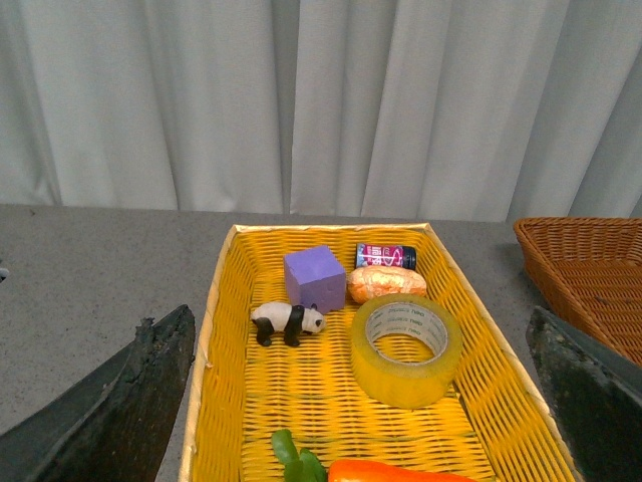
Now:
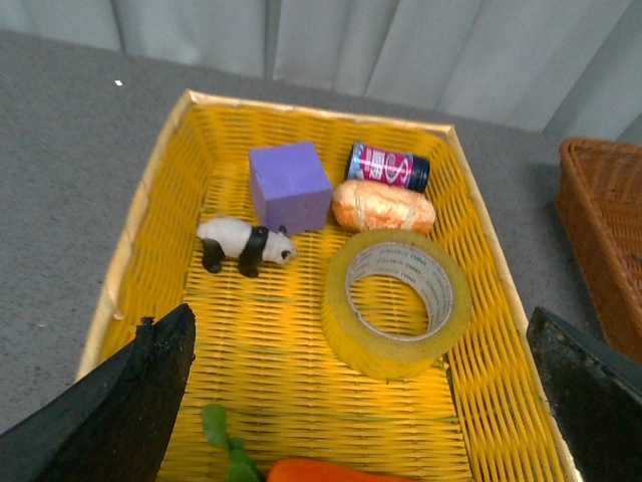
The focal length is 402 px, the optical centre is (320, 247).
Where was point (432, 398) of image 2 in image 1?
[451, 419]
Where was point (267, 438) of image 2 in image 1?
[323, 458]
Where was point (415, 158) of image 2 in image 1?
[404, 247]
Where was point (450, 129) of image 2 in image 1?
[427, 225]
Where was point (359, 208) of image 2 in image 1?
[367, 283]
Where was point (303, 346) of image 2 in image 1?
[341, 391]
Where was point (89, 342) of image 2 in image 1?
[194, 380]
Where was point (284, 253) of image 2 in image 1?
[317, 322]
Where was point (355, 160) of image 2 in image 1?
[360, 255]
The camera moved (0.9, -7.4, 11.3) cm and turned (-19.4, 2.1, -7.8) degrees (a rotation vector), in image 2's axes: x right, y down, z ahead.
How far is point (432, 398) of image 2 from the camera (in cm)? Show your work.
Same point in image 1: (451, 419)
Lens distortion: small
Without the rotation = (451, 419) rotated by (19.4, -2.1, 7.8) degrees = (411, 286)
Disparity in y = 286 - 398 = -112 px
Pixels from centre = 286 - 247 = 39 px
Depth = (focal length * move down - pixels from centre * move ahead) / disparity = (402 * (-7.4) - 39 * 11.3) / (-112) = (-2974.8 - 440.7) / (-112) = -3415.5 / (-112) = 30.5 cm
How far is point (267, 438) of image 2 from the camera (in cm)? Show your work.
Same point in image 1: (323, 458)
Lens distortion: small
Without the rotation = (323, 458) rotated by (19.4, -2.1, 7.8) degrees = (292, 304)
Disparity in y = 304 - 438 = -134 px
Pixels from centre = 304 - 247 = 57 px
Depth = (focal length * move down - pixels from centre * move ahead) / disparity = (402 * (-7.4) - 57 * 11.3) / (-134) = (-2974.8 - 644.1) / (-134) = -3618.9 / (-134) = 27.0 cm
